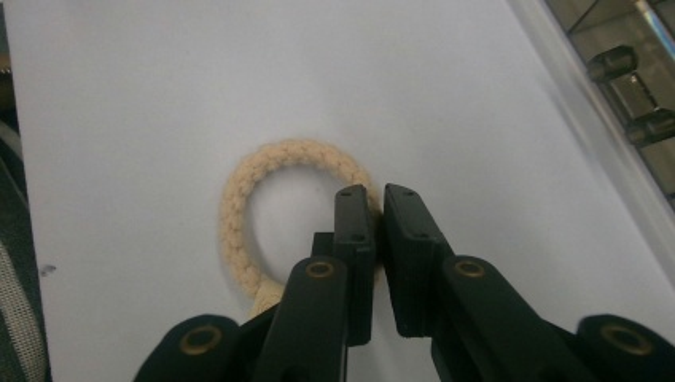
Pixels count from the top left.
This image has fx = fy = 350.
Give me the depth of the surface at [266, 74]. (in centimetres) 13.5 centimetres
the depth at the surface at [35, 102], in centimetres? 13.1 centimetres
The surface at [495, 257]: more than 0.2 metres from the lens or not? no
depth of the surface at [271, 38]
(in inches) 5.5 inches
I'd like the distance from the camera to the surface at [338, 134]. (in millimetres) 129 millimetres
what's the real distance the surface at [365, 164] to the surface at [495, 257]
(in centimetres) 5.5 centimetres
